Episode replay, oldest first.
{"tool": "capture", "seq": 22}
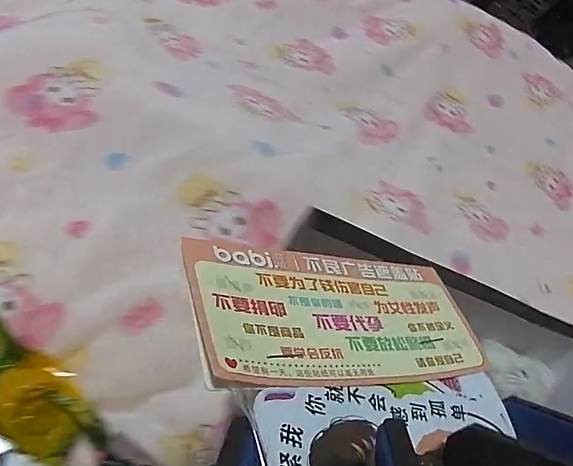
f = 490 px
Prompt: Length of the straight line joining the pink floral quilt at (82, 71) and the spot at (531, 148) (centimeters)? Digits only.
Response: 67.6

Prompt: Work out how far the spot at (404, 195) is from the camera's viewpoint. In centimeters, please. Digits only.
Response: 55.5

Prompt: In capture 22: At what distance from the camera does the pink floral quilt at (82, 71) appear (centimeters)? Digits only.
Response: 41.9

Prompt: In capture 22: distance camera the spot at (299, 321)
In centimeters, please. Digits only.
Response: 13.1

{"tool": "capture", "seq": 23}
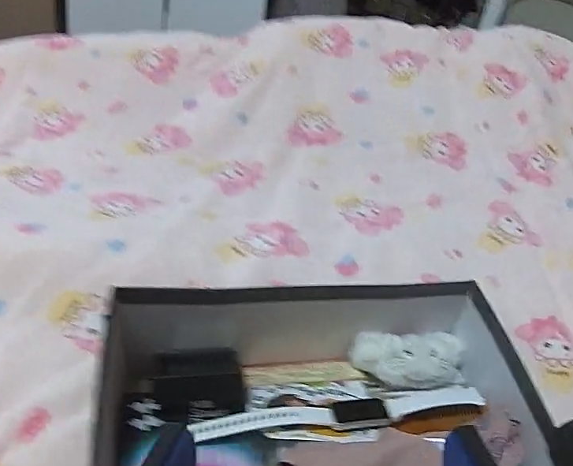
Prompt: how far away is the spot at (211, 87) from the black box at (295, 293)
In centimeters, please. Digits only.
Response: 56.7

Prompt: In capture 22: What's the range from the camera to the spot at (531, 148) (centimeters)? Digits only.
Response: 73.3

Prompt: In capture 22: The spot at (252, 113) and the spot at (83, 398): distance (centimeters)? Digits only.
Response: 34.4

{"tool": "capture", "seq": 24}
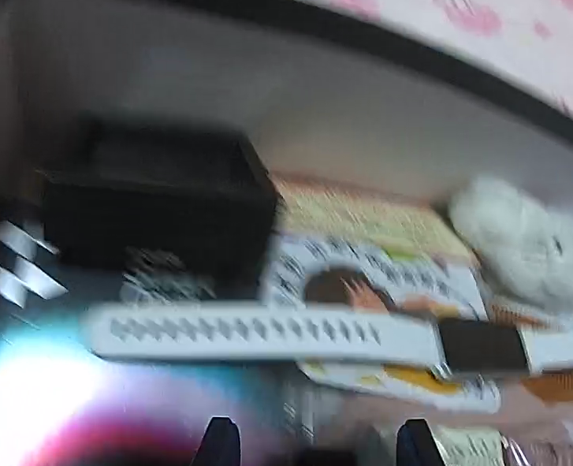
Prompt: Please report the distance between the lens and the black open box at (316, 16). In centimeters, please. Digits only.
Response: 13.5

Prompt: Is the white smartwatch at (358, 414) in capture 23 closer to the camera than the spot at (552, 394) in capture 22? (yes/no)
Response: yes

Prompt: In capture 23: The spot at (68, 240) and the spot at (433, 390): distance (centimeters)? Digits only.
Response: 39.7

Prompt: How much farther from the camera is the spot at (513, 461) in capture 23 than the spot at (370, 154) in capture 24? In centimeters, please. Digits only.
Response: 8.5

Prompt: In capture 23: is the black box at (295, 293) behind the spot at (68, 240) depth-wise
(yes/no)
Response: no

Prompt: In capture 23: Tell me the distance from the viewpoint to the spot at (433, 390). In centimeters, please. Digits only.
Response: 36.9

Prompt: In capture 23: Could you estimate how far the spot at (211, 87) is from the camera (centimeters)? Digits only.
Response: 82.1

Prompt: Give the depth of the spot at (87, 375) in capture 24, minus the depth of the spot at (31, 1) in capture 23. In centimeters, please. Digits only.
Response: -147.5

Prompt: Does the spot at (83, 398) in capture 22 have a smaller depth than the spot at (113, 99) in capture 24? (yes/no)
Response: no

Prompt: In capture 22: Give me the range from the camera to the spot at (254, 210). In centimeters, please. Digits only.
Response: 42.1

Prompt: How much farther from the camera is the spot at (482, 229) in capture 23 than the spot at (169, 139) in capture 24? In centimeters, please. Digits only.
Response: 42.3

